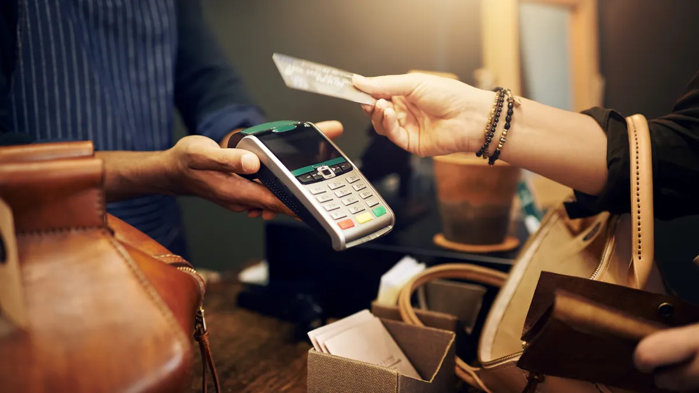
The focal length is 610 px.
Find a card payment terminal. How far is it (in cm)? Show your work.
Position in the image: (316, 181)
Endpoints: (251, 127), (381, 235)
Size in the image = sqrt((381 - 251)^2 + (235 - 127)^2) = 169 px
Actual size: about 13.5 cm
Depth = focal length * actual size / size in the image = 610 * 13.5 / 169 = 48.7 cm
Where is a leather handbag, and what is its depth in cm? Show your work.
Position in the image: (566, 257)
Endpoints: (457, 372), (652, 184)
Size in the image = sqrt((652 - 457)^2 + (372 - 184)^2) = 271 px
Actual size: about 22.9 cm
Depth = focal length * actual size / size in the image = 610 * 22.9 / 271 = 51.5 cm
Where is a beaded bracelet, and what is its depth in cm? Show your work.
Position in the image: (507, 124)
Endpoints: (491, 166), (514, 96)
Size in the image = sqrt((514 - 491)^2 + (166 - 96)^2) = 74 px
Actual size: about 6.4 cm
Depth = focal length * actual size / size in the image = 610 * 6.4 / 74 = 52.8 cm
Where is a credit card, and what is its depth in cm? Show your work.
Position in the image: (318, 79)
Endpoints: (272, 58), (374, 100)
Size in the image = sqrt((374 - 272)^2 + (100 - 58)^2) = 110 px
Actual size: about 9.4 cm
Depth = focal length * actual size / size in the image = 610 * 9.4 / 110 = 52.1 cm
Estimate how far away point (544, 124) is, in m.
0.532
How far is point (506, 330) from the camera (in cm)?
53.2
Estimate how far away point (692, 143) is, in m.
0.487
